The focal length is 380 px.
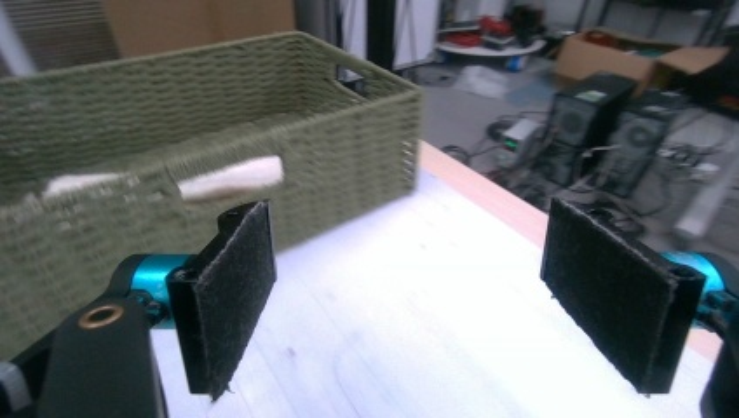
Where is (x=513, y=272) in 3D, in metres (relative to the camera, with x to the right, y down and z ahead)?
(0.131, 0.058, 0.343)

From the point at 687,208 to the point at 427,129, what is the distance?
1.15 meters

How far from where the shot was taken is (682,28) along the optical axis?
233.7 cm

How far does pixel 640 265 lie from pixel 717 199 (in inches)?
72.06

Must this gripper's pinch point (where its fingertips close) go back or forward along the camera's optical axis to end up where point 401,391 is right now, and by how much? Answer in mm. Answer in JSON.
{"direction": "forward", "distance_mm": 146}

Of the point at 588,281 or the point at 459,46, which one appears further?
the point at 459,46

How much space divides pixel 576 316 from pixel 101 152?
0.53 m

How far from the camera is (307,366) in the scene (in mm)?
272

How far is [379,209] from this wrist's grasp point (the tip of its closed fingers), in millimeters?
299

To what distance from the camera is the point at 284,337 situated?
0.29 m

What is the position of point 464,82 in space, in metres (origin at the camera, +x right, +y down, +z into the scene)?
(0.616, -0.812, 2.440)

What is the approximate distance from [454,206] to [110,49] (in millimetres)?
2639

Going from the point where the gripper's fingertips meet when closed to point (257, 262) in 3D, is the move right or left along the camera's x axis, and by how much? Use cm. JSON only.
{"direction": "left", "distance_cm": 3.6}

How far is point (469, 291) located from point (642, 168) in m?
1.45

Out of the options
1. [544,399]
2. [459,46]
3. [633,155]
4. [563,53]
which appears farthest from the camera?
[459,46]

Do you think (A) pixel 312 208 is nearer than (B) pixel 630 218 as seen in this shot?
Yes

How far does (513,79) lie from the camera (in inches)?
99.73

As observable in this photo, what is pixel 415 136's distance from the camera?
38.5 cm

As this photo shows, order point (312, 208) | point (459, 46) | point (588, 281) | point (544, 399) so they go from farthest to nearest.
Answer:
point (459, 46) > point (312, 208) > point (544, 399) > point (588, 281)

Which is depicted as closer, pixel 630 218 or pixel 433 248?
pixel 433 248

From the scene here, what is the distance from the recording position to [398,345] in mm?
285

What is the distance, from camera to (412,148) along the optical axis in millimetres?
392

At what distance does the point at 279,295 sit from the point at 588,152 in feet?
4.86

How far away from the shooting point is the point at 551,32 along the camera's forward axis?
2.79 m

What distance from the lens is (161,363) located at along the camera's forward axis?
271 millimetres

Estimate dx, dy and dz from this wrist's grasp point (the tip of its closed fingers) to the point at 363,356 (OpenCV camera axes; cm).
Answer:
(-1.3, 10.2, 16.6)

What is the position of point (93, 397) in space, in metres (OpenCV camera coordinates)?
(-0.032, 0.022, 0.044)
